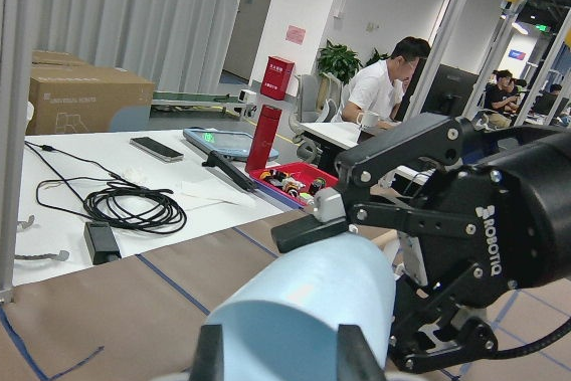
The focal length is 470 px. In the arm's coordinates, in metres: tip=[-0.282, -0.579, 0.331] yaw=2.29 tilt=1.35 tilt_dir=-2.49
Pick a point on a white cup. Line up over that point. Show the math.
White cup: at (279, 322)
Spot straight below the gripper: below the image
Offset right in the image ≈ 0.003 m
Offset up in the image ≈ 0.035 m
Image right, in the arm's axes = (cos(yaw), sin(yaw)) = (cos(2.29), sin(2.29)) = (-0.659, 0.752)
Image up, in the arm's axes = (-sin(yaw), cos(yaw)) = (-0.752, -0.659)
Move = offset right × image right + offset up × image up = 0.003 × (-0.659, 0.752) + 0.035 × (-0.752, -0.659) = (-0.028, -0.021) m
Goal = tip + move = (-0.282, -0.579) + (-0.028, -0.021) = (-0.310, -0.600) m
Distance to move = √((-0.028)² + (-0.021)²) = 0.035 m
Lined up before moving (within 0.02 m)? 0.035 ≥ 0.02, so no
